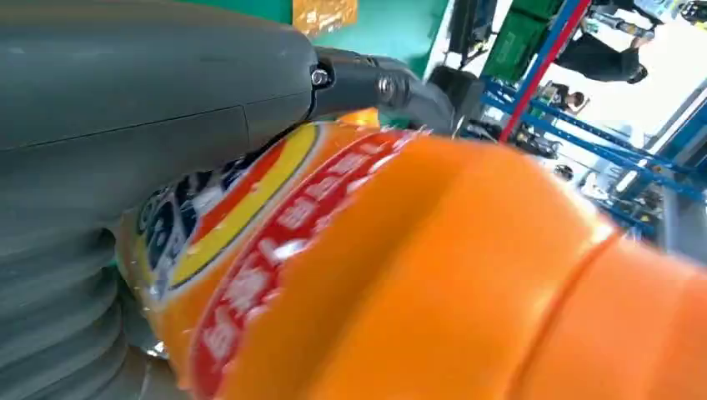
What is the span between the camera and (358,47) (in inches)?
21.49

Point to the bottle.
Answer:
[433, 275]
